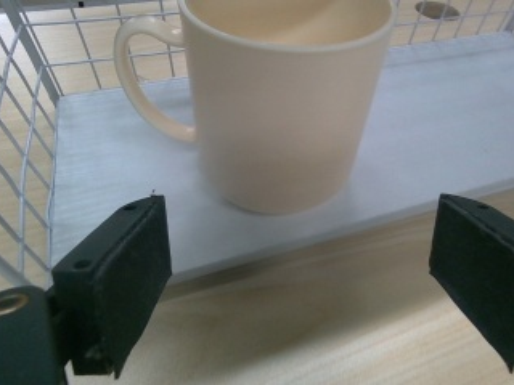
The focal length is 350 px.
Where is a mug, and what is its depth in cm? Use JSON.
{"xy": [286, 55], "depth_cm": 10.9}
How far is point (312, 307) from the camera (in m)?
0.166
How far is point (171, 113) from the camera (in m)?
0.229
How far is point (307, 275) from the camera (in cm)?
17.6
